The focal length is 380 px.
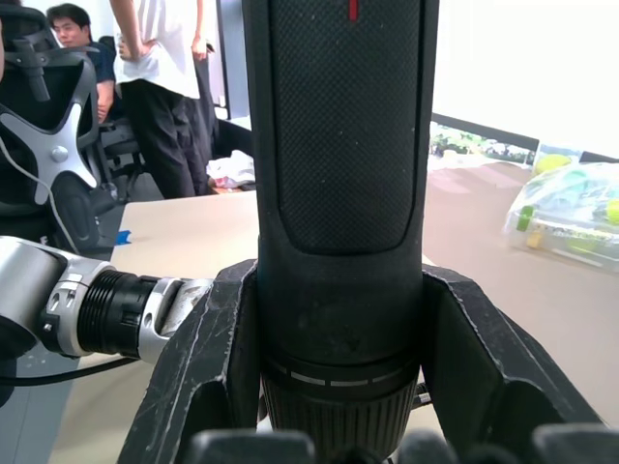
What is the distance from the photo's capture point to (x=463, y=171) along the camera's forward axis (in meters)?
0.803

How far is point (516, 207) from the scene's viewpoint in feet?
1.722

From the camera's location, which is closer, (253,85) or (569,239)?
(253,85)

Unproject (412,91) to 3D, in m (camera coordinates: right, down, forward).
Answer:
(0.017, -0.022, 0.063)

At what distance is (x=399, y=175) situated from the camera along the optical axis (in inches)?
2.57

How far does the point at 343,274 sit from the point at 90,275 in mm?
249

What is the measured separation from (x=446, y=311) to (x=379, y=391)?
0.021 metres

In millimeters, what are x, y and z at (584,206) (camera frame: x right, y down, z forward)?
(361, -29, 498)

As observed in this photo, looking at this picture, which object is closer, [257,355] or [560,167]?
[257,355]

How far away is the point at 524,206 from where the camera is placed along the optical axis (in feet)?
1.668

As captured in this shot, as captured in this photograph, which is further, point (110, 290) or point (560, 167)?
point (560, 167)

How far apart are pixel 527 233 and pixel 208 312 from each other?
21.08 inches

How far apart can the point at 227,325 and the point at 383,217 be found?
0.107 feet

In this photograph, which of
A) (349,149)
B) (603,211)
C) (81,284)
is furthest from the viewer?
(603,211)

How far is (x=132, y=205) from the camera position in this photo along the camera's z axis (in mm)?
609

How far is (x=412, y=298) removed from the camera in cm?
7.7

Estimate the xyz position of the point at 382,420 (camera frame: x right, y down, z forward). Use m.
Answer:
(0.015, 0.040, 0.080)

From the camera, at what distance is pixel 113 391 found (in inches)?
11.36

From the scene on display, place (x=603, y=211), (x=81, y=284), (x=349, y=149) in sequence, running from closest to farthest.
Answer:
(x=349, y=149) → (x=81, y=284) → (x=603, y=211)

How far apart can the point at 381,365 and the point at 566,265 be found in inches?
20.25

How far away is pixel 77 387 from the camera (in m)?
0.288

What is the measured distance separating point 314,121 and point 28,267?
0.266 metres

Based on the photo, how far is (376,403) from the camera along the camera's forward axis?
0.078m
